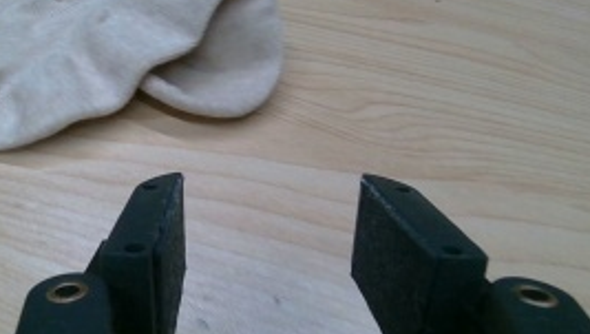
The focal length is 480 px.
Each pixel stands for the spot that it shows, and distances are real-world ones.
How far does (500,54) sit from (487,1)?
0.152 feet

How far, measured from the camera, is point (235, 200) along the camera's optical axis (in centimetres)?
15.8

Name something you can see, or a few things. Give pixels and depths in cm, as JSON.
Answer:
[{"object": "socks", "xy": [98, 25], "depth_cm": 17.8}]

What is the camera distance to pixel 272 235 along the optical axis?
152mm

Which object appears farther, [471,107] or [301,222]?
[471,107]

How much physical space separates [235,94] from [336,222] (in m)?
0.064

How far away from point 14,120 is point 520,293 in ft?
0.515

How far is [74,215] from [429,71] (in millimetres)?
160

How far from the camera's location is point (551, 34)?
0.843 ft

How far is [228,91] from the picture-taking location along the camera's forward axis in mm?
187

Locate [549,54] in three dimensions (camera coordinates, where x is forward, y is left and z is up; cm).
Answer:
(24.5, -11.7, 5.2)

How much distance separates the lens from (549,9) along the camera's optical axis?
0.893 ft

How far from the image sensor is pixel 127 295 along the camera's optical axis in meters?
0.069

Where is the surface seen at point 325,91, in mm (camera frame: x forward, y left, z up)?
(202, -12, 30)

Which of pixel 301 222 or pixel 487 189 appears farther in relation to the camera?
pixel 487 189

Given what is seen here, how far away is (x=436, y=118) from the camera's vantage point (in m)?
0.201

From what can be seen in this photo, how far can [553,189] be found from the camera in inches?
7.29

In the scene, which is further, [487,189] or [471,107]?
[471,107]
